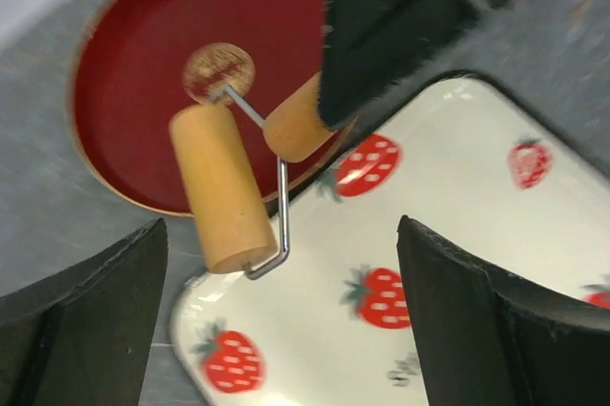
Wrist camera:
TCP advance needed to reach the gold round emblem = 0.29 m
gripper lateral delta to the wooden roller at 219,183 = left 0.04 m
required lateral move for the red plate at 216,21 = left
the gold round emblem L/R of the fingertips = left
